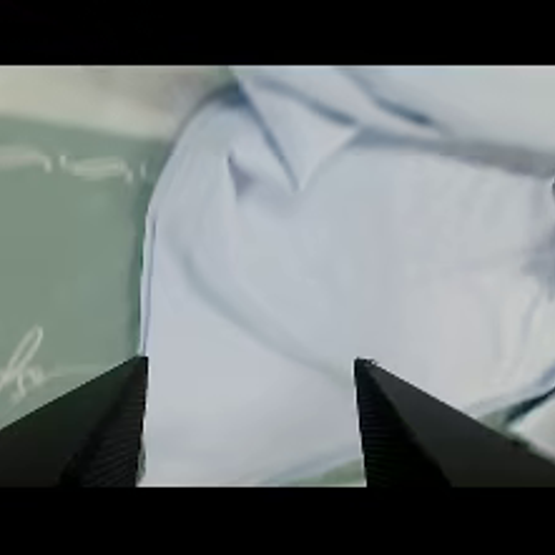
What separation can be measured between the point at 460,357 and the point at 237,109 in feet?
0.958

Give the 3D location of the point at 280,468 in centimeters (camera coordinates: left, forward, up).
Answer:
(-0.2, 42.8, -13.6)

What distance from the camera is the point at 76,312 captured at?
0.286 m

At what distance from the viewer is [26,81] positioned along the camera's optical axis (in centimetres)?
23.1

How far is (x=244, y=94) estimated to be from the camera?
281 mm

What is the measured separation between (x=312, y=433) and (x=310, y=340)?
0.281 feet

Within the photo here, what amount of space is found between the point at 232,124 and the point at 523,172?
8.94 inches

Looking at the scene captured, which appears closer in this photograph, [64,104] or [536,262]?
[64,104]

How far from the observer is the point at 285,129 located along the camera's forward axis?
30.0 centimetres

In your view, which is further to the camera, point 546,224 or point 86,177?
point 546,224

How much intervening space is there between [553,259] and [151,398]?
333 mm

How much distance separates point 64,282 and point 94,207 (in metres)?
0.039

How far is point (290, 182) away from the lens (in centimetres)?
31.6

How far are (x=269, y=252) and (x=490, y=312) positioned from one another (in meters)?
0.223

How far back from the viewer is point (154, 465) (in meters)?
0.360

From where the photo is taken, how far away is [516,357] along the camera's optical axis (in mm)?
524

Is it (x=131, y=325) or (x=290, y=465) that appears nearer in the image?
(x=131, y=325)

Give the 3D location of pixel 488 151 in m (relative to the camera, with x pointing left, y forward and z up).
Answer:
(-0.133, 0.385, 0.079)

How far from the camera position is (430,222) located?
1.268 feet

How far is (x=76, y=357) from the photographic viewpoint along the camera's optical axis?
29.7 centimetres

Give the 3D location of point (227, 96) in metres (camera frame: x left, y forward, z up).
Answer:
(0.023, 0.277, 0.083)
